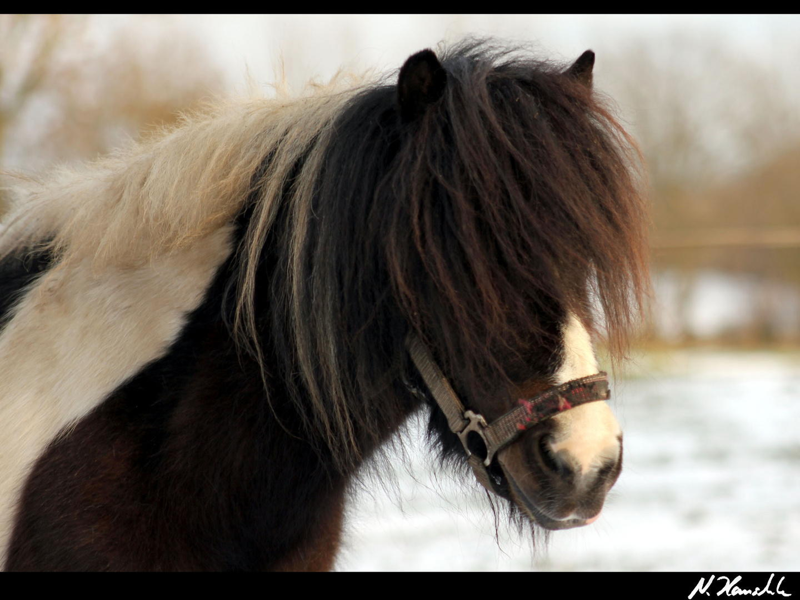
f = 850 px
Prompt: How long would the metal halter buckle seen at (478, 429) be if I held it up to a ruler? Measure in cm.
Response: 5.2 centimeters

